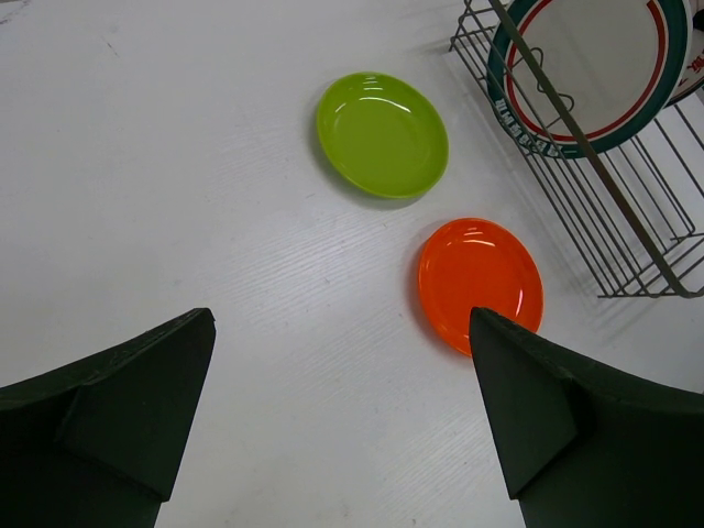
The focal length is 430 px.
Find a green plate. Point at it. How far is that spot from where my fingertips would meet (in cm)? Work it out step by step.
Where the fingertips would meet: at (338, 317), depth ~ 14.9 cm
Green plate: at (382, 134), depth ~ 46.7 cm
Forward = object depth - fingertip depth = 46.7 - 14.9 = 31.8 cm
Right of the fingertips ~ 3.5 cm
Down from the fingertips ~ -16.3 cm
Distance = sqrt(forward**2 + right**2 + down**2) = sqrt(31.8**2 + 3.5**2 + (-16.3)**2) = 35.9 cm
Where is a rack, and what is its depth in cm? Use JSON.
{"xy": [649, 186], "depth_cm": 58.7}
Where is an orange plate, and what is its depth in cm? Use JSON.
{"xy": [475, 264], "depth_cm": 46.0}
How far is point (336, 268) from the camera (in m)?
0.414
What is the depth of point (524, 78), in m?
0.494
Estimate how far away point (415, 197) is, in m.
0.466
